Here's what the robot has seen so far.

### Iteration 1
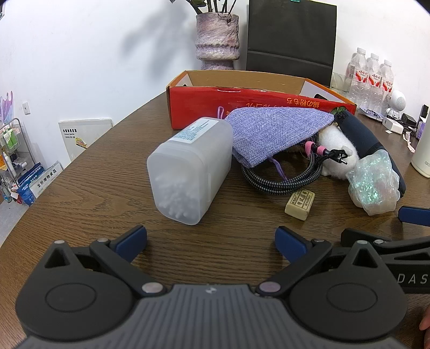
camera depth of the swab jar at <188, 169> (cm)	13.3
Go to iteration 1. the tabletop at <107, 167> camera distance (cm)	23.2

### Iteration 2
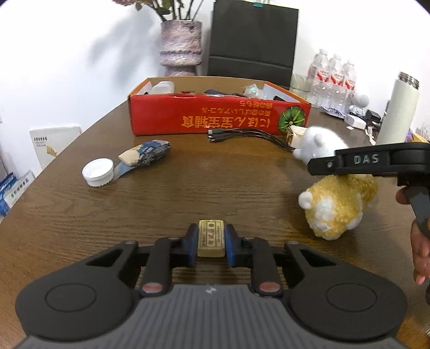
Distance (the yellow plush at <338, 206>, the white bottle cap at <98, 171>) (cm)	25.0
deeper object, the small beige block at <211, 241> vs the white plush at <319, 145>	white plush
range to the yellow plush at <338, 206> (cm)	14.4

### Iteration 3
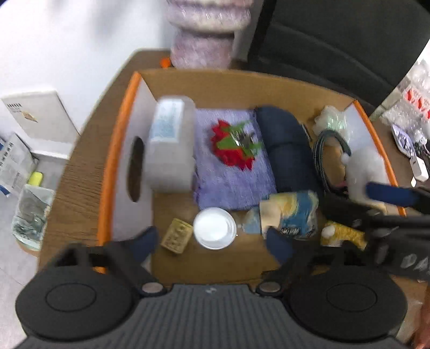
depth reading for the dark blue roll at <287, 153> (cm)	21.2
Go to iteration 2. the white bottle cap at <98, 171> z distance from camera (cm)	20.9
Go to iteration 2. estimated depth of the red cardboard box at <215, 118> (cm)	31.7
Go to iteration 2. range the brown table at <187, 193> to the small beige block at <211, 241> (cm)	9.2
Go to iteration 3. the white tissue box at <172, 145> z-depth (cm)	16.5
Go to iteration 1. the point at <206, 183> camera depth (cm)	14.9
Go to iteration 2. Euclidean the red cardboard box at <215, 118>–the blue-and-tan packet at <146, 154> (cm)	13.4
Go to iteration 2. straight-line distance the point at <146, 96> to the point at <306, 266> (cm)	29.9
